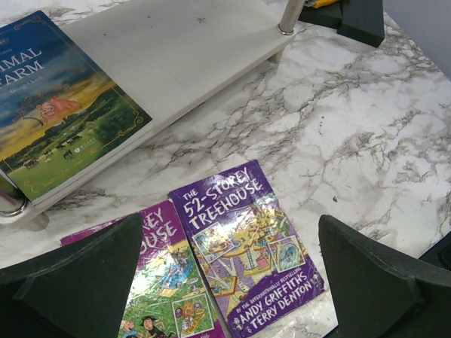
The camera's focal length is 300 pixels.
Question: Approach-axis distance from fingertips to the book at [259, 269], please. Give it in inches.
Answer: Still 2.8 in.

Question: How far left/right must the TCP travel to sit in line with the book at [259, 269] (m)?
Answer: I'd say 0.025 m to the right.

